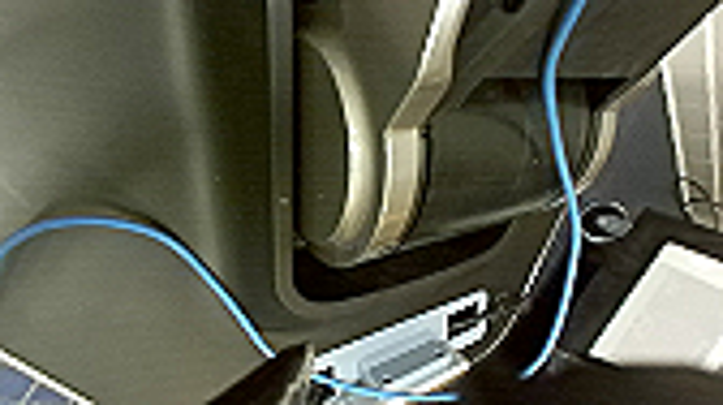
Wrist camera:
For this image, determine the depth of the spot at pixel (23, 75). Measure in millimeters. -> 154
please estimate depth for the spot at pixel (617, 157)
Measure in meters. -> 1.168
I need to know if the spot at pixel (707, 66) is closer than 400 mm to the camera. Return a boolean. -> False
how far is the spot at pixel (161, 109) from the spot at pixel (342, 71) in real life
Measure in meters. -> 0.091
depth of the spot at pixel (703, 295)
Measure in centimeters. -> 91.1
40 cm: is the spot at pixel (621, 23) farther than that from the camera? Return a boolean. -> False
